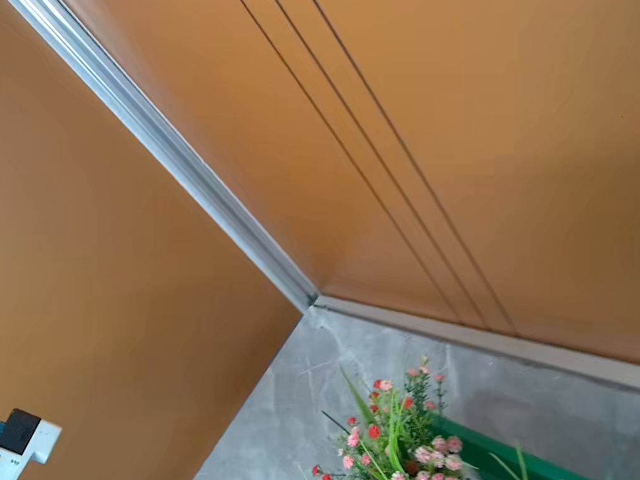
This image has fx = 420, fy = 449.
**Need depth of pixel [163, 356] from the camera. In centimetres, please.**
70.5 cm

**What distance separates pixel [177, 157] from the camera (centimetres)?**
70.2 cm

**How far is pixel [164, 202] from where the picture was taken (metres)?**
0.712 m

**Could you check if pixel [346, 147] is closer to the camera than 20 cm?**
no

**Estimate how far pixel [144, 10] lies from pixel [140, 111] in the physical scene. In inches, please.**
7.7 in

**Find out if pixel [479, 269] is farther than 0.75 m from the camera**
no

